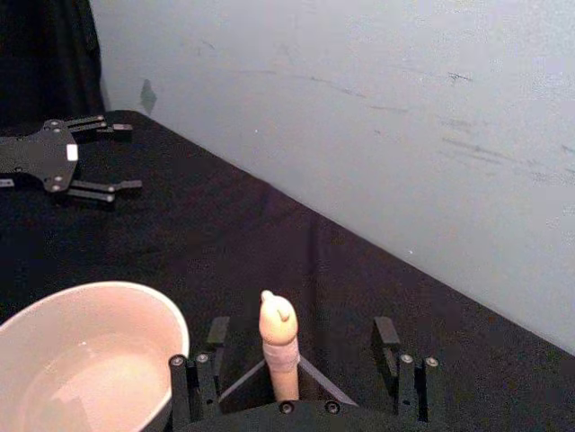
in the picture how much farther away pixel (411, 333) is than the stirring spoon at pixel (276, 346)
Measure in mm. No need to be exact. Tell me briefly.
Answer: 189 mm, approximately.
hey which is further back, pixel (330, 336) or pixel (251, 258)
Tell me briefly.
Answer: Pixel (251, 258) is deeper.
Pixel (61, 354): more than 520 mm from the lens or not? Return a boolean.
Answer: false
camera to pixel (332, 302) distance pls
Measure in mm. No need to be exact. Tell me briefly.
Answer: Estimated at 373 mm.
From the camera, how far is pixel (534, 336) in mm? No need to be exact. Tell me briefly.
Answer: Its depth is about 357 mm.
